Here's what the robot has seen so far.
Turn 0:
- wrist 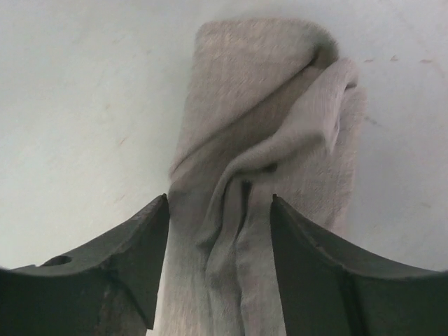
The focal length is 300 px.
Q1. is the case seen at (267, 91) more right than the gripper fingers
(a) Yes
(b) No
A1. (a) Yes

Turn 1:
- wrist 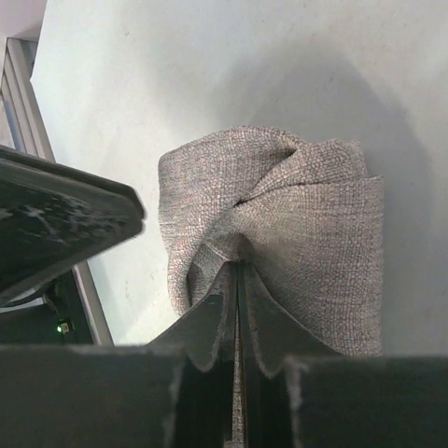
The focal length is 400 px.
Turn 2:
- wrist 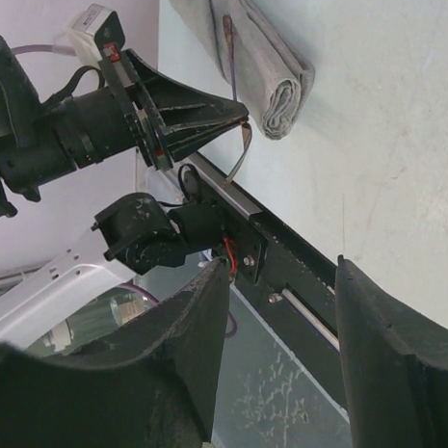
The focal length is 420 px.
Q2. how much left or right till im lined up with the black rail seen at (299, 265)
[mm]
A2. right 17 mm

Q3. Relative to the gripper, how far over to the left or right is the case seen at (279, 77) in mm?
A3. left 4 mm

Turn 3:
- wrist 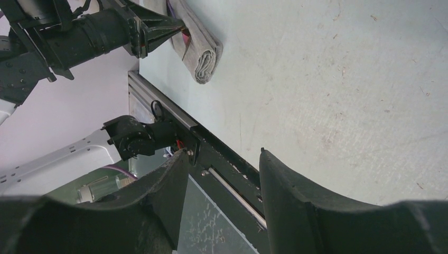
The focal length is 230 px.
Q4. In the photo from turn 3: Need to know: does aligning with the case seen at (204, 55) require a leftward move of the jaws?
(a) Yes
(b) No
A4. (a) Yes

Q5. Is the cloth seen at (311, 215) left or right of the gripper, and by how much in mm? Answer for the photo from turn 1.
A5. right 20 mm

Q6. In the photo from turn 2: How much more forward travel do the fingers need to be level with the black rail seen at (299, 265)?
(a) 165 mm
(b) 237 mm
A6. (a) 165 mm

